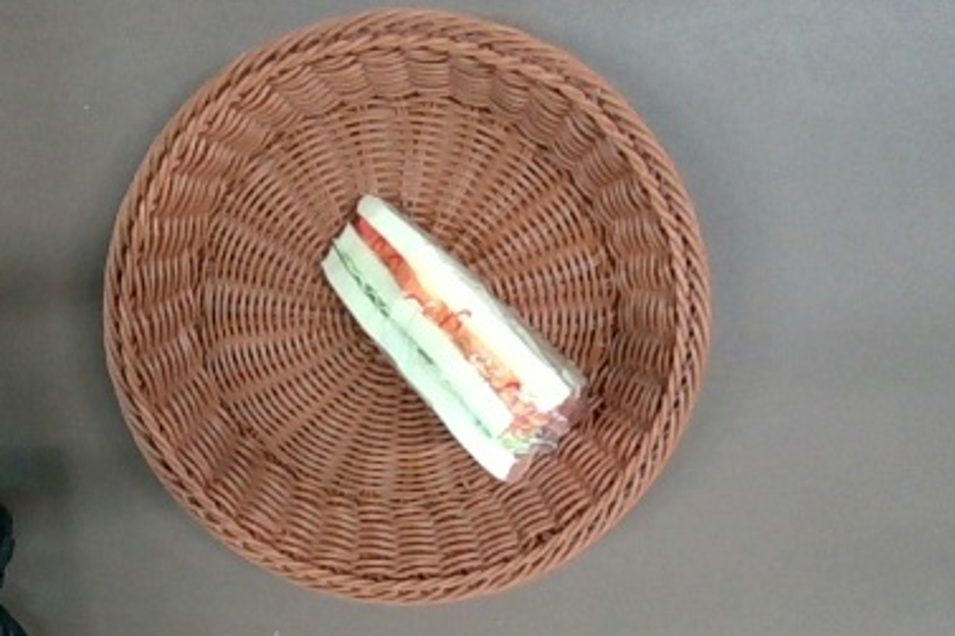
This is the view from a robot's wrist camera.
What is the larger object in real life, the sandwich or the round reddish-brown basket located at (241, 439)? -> round reddish-brown basket
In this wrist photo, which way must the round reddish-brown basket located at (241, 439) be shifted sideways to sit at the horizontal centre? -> right
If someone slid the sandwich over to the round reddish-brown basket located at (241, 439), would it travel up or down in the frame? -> down
